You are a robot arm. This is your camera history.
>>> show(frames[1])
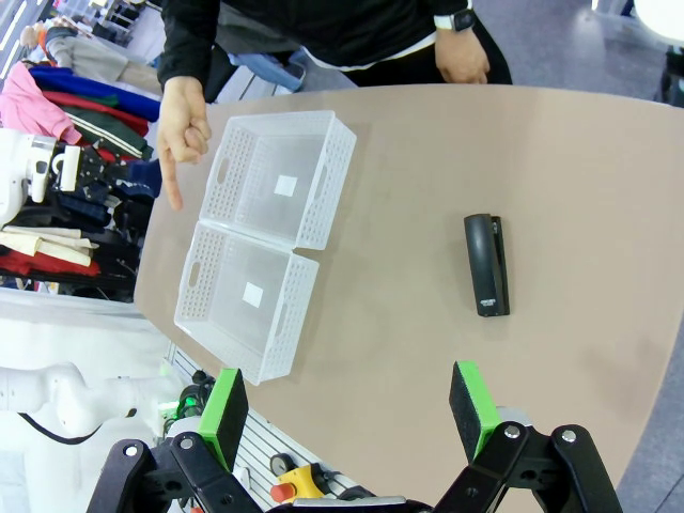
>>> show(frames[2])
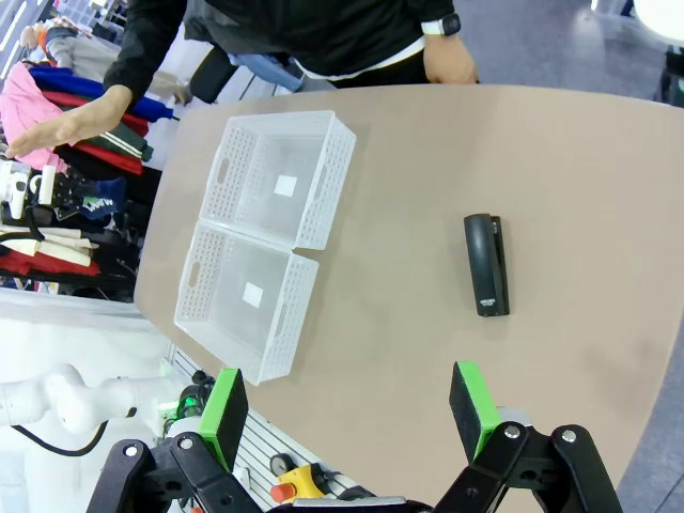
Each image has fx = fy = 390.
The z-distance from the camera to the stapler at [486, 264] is 40.4 cm.
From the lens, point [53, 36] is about 210.5 cm away.
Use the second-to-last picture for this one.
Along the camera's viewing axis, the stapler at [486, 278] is 40.5 cm out.
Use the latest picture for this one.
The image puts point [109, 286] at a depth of 227.5 cm.
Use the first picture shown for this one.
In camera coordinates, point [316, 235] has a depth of 58.7 cm.
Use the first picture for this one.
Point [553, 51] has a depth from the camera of 124.7 cm.
